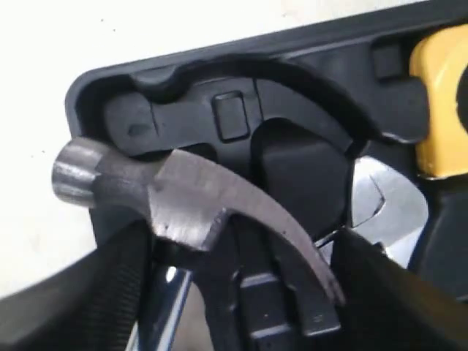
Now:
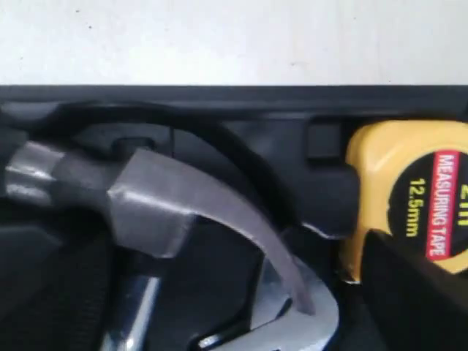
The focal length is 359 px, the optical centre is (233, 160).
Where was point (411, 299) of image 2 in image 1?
on the gripper
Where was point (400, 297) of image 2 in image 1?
on the gripper
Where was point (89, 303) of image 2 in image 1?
on the gripper
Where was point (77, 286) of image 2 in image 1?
on the gripper
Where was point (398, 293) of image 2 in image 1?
on the gripper
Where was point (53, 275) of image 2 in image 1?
on the gripper
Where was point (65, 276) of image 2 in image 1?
on the gripper
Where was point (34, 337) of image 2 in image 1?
on the gripper
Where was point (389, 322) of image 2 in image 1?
on the gripper
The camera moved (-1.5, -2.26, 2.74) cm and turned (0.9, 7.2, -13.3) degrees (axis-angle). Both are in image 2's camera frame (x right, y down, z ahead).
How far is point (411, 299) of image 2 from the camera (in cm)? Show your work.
Same point in image 1: it moves with the camera, so can't triangulate
Estimated depth ≈ 9.5 cm
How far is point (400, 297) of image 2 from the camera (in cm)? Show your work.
Same point in image 1: it moves with the camera, so can't triangulate
Estimated depth ≈ 10.0 cm
